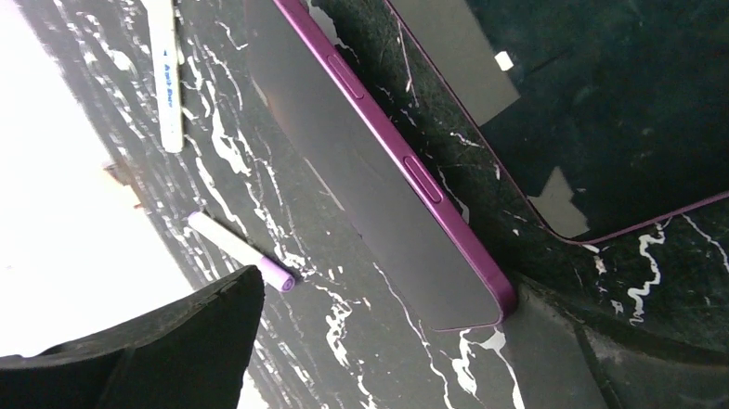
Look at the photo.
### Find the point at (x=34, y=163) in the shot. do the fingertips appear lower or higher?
The fingertips are lower in the shot.

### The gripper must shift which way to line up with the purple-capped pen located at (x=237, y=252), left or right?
Pretty sure it's left.

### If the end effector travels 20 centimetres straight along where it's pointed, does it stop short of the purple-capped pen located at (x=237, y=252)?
no

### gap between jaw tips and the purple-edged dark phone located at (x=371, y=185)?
0.033 metres away.

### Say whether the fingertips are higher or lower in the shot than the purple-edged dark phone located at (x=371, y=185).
In the shot, the fingertips appear lower than the purple-edged dark phone located at (x=371, y=185).

